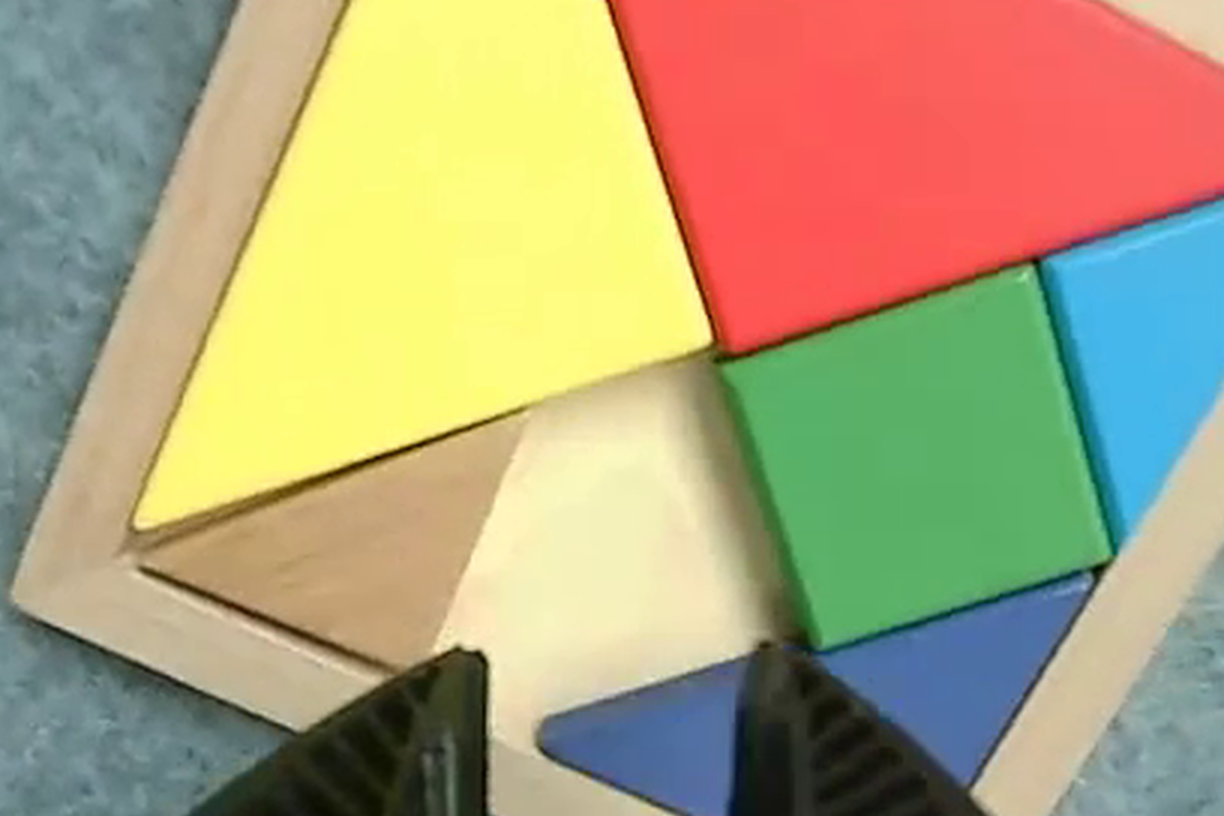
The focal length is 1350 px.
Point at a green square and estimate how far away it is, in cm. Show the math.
Location: (913, 436)
Opposite edges: (769, 510), (1071, 410)
Span in the image = sqrt((1071 - 769)^2 + (510 - 410)^2) = 318 px
Physical span ≈ 3.3 cm
Depth = focal length * physical span / span in the image = 1350 * 3.3 / 318 = 14.0 cm
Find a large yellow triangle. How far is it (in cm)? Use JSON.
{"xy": [466, 256], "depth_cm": 14.1}
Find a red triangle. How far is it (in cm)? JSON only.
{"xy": [892, 118], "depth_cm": 13.6}
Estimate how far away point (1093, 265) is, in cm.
14.0
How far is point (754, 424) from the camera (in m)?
0.145
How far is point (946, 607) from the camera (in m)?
0.151
